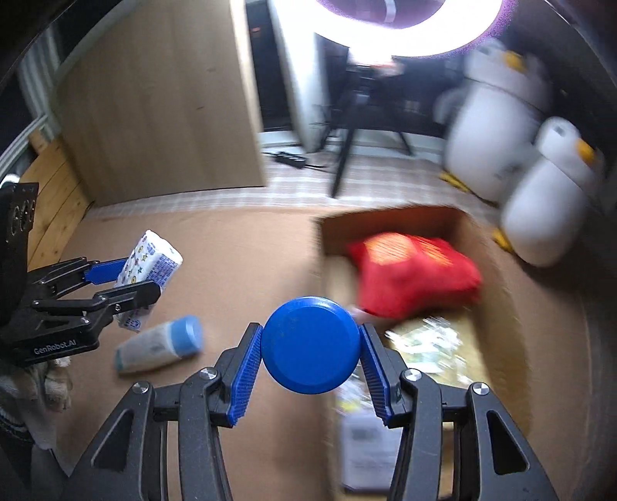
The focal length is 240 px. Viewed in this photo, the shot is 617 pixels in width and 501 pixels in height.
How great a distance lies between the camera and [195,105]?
270mm

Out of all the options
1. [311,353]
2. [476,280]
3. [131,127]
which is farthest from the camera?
[131,127]

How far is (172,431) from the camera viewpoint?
0.186 metres

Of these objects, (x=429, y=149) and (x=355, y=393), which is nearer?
(x=355, y=393)

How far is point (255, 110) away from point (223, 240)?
19.6 centimetres

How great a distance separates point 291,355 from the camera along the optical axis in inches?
4.23

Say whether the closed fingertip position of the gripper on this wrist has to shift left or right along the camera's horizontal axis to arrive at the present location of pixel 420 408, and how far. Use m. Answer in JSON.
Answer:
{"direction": "right", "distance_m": 0.033}

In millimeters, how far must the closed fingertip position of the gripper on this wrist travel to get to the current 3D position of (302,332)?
21

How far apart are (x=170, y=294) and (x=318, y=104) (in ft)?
1.241

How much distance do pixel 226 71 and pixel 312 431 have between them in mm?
438

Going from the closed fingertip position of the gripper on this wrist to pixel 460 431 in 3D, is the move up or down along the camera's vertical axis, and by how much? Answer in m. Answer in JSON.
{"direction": "down", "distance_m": 0.022}

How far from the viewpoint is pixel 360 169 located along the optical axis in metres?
0.368

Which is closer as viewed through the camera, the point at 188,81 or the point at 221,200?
the point at 188,81

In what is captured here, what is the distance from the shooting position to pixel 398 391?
0.070 meters

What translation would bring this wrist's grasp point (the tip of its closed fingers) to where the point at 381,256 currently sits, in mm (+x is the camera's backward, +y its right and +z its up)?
(-73, 62, 46)

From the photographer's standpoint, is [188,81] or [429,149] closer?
[188,81]

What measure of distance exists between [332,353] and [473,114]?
1.192 feet

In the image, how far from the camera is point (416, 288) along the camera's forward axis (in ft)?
0.595

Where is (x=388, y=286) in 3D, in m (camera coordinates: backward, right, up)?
(-0.189, 0.065, -0.015)

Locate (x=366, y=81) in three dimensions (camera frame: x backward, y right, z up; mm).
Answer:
(-236, 74, 244)

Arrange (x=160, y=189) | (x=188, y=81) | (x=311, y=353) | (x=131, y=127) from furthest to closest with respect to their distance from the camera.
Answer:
(x=160, y=189)
(x=131, y=127)
(x=188, y=81)
(x=311, y=353)

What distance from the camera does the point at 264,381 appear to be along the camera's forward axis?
214mm

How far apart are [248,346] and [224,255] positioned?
0.747 ft

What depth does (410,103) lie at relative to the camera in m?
0.332

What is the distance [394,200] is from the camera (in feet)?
1.052

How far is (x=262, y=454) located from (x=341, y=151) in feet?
1.226

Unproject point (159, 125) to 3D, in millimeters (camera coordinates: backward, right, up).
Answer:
(-296, -258, 244)
